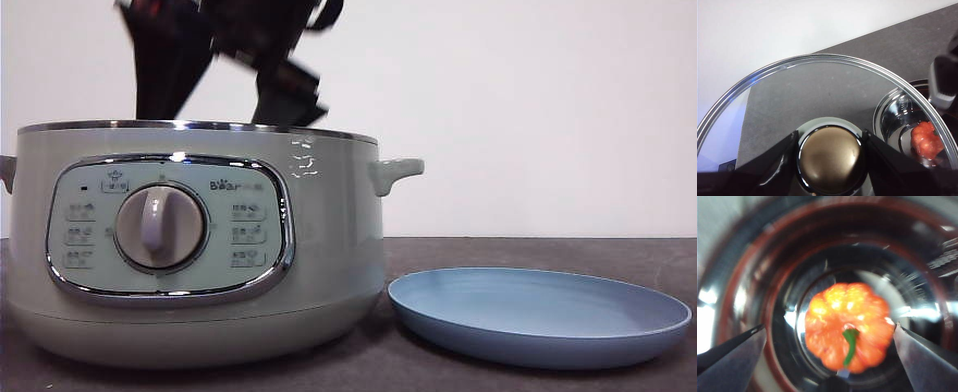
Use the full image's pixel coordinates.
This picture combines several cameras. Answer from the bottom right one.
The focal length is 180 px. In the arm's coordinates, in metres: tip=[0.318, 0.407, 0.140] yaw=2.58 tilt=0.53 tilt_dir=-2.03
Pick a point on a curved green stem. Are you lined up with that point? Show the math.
Curved green stem: at (850, 337)
Spot straight below the gripper: (831, 328)
Error right in the picture: about 0.015 m
Error up in the picture: about -0.006 m
Picture right, in the arm's axes = (cos(yaw), sin(yaw)) = (cos(2.58), sin(2.58)) = (-0.846, 0.533)
Picture up, in the arm's axes = (-sin(yaw), cos(yaw)) = (-0.533, -0.846)
Move = error right * picture right + error up * picture up = 0.015 * (-0.846, 0.533) + (-0.006) * (-0.533, -0.846) = (-0.009, 0.013) m
Target = tip + move = (0.318, 0.407) + (-0.009, 0.013) = (0.309, 0.420) m
Distance to move = sqrt((-0.009)^2 + 0.013^2) = 0.016 m
Lined up (within 0.02 m)? 0.016 < 0.02, so yes
